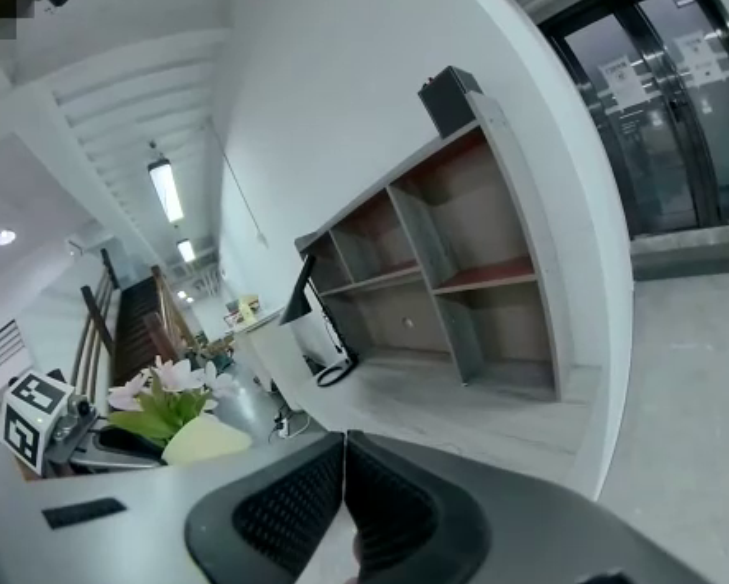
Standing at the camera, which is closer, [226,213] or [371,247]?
[371,247]

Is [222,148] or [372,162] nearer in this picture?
[372,162]

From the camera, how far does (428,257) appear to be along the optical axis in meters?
0.601

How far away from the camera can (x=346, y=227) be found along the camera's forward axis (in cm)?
84.8

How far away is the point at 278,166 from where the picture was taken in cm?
124.4

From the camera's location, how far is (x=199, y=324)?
357.3 cm

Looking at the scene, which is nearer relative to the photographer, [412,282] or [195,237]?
[412,282]

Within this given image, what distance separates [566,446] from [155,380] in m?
0.637

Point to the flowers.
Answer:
(160, 389)

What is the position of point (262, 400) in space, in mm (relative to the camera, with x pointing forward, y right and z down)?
(2131, -976, 1034)

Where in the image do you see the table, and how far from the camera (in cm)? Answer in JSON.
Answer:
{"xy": [435, 389], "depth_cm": 66.2}

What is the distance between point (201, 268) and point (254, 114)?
3.210 meters

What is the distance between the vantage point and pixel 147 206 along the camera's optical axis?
94.00 inches

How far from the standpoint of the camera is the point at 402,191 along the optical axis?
1.901 ft

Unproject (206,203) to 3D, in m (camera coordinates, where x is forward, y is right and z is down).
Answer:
(3.106, -2.234, -1.311)

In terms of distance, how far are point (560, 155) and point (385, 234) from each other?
54.4 centimetres

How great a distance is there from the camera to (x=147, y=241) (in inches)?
118.60

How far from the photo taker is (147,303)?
3115 mm

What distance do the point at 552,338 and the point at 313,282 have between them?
2.927ft
